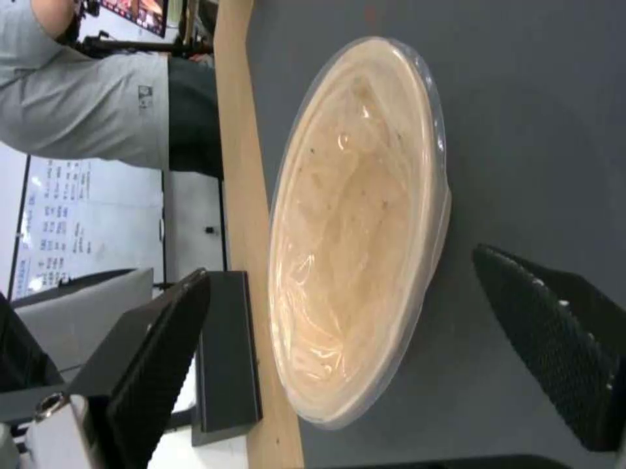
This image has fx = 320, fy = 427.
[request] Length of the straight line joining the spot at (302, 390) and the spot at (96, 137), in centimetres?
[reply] 114.5
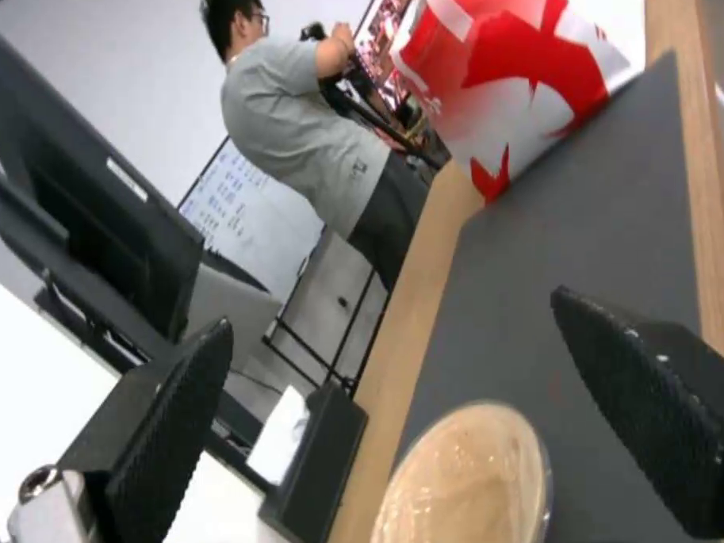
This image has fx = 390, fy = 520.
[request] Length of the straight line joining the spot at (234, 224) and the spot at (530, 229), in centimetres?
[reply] 228.4
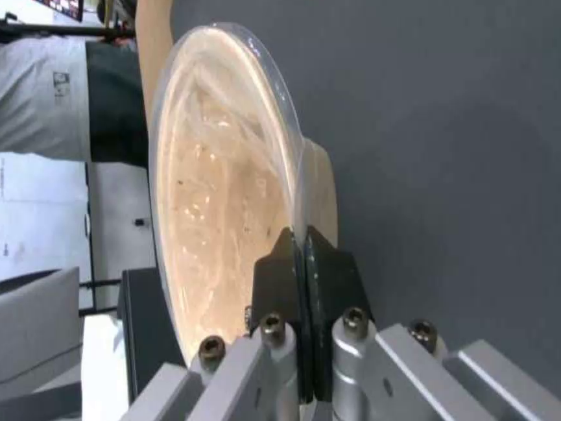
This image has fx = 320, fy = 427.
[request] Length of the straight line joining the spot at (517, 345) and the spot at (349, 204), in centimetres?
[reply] 13.7
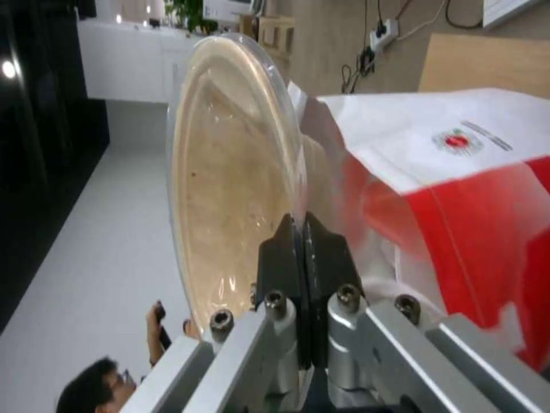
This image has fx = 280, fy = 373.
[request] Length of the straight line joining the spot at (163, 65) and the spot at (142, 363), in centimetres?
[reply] 377.8
